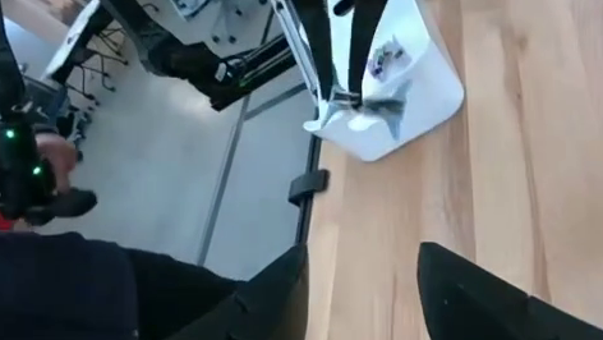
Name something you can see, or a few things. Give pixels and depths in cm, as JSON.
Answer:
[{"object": "white tray", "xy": [423, 99], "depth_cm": 35.3}]

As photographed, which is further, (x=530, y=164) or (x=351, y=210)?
(x=351, y=210)

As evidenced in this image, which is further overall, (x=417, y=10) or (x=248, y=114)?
(x=248, y=114)

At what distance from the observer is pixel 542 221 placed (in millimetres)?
276

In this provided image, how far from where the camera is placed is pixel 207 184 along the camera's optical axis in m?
2.599

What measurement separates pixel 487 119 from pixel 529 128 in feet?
0.128

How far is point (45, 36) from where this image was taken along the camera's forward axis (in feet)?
16.747

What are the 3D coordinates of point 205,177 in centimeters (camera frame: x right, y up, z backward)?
(-61.2, -4.7, -267.7)

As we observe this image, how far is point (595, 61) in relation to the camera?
30.0 centimetres

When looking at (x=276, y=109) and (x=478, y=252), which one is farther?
(x=276, y=109)

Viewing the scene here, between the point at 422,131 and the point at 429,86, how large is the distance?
5.2 cm

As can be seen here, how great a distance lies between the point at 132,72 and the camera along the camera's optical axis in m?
5.364

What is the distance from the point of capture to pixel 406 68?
32.7 cm

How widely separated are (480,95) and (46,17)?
5917 mm

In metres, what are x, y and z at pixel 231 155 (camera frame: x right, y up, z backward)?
(-0.419, 0.087, -2.549)

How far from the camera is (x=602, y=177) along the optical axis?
0.261m

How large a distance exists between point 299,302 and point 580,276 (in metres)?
0.240

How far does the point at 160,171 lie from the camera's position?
3.293 m
